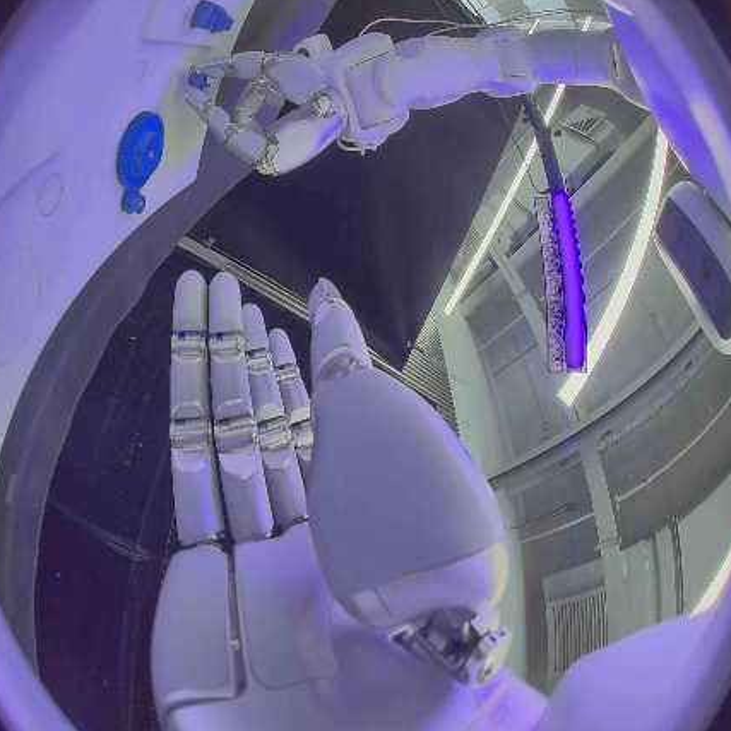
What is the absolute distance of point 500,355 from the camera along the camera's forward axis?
9.166ft

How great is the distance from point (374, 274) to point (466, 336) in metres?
2.325

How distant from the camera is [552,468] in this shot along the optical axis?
5.910 ft

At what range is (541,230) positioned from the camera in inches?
18.86

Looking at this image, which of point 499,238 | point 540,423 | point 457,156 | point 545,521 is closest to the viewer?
point 457,156

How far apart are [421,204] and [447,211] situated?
0.134 meters

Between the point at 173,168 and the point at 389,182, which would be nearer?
the point at 173,168

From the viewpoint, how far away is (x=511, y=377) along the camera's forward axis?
103.69 inches

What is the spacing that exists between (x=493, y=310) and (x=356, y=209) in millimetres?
2769

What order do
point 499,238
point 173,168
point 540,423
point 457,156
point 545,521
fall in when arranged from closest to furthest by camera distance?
point 173,168, point 457,156, point 545,521, point 540,423, point 499,238

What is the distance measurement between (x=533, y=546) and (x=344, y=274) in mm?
2812

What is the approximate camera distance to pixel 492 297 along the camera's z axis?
2.996 meters

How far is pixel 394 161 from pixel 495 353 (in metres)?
2.685

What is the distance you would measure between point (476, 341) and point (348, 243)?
2764 mm

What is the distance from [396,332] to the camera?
1.201 m

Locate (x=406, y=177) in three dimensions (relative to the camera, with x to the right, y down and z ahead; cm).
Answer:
(17.7, -62.8, 83.7)

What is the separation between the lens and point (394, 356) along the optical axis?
49.91 inches

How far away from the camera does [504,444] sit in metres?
2.492

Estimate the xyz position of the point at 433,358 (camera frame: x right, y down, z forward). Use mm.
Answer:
(599, -49, 1969)

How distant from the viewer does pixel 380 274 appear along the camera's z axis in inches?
40.82

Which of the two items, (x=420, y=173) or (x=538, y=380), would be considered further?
(x=538, y=380)

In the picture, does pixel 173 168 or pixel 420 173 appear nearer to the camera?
pixel 173 168

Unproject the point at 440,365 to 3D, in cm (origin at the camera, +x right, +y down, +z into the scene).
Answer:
(67.5, -0.2, 200.7)
